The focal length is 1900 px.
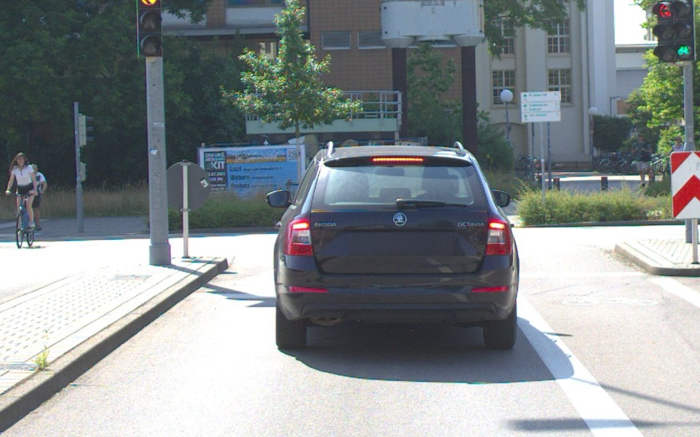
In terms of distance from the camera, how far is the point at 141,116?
6137 cm

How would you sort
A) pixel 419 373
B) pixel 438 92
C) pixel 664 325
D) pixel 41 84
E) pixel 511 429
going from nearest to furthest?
pixel 511 429 < pixel 419 373 < pixel 664 325 < pixel 41 84 < pixel 438 92

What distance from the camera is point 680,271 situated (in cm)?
2099

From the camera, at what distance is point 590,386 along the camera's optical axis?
38.3ft

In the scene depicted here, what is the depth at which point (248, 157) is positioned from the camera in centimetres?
5931

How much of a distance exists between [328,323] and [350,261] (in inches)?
21.3

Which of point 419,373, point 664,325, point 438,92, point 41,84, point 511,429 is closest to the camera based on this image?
point 511,429

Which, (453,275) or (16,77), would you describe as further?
(16,77)

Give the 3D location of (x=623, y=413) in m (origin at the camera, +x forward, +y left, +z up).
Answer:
(10.68, -1.54, -1.09)

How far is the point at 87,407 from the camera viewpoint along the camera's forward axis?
10.8m

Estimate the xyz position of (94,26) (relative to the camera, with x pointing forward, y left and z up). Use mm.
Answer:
(61372, 8231, 6155)

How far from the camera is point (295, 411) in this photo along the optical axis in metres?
10.6

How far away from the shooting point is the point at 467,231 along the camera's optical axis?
42.1ft

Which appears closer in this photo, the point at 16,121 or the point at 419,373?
the point at 419,373

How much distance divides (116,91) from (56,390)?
50.1 metres

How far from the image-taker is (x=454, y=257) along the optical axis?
42.2ft

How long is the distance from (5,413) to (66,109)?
51834 mm

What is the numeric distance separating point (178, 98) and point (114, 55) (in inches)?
103

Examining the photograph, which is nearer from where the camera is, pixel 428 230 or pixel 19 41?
pixel 428 230

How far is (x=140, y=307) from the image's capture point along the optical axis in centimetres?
1585

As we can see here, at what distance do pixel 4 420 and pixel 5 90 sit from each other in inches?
2001

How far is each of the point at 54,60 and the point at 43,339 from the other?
46.6 metres

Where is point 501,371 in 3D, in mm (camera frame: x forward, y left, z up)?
(12474, -995, -1000)
